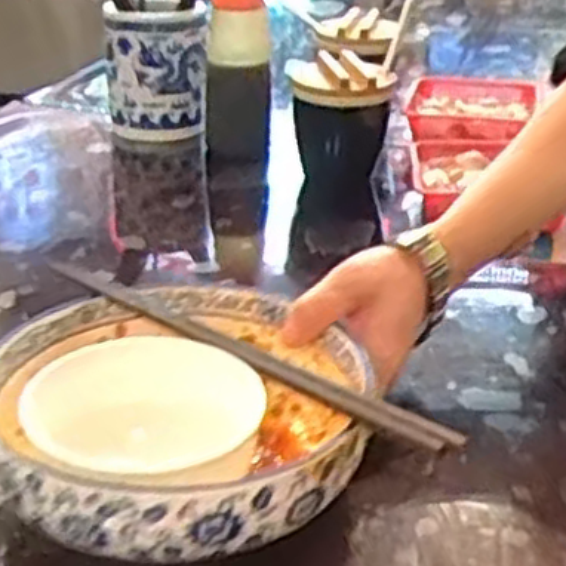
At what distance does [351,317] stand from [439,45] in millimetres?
854

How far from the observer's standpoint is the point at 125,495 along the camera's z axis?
0.399 m

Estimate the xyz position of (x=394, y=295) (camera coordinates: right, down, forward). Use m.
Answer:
(0.062, 0.007, 0.548)

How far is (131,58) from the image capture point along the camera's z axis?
0.865 metres

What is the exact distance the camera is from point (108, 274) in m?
1.022

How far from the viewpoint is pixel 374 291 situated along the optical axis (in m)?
0.539

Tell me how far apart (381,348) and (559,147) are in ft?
0.548

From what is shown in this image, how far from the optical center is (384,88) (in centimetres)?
84.1

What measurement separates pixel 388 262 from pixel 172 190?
0.476m

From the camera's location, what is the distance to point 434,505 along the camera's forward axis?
49.8 cm

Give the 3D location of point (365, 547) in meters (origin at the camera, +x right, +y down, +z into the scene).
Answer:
(0.040, 0.128, 0.470)

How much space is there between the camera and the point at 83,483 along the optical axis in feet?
1.317

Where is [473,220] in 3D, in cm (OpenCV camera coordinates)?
(11.0, -3.6, 58.0)

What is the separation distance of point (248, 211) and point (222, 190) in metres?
0.044

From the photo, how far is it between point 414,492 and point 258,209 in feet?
1.964

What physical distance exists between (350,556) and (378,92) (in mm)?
477

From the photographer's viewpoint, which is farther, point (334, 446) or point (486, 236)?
point (486, 236)

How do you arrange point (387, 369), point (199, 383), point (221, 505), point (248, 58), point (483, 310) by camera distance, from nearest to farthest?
1. point (221, 505)
2. point (199, 383)
3. point (387, 369)
4. point (483, 310)
5. point (248, 58)

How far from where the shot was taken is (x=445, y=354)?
24.55 inches

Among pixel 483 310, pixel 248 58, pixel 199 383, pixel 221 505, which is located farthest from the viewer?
pixel 248 58

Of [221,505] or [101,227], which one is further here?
[101,227]

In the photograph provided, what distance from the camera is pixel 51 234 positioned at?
96.4cm

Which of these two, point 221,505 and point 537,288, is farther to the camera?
point 537,288
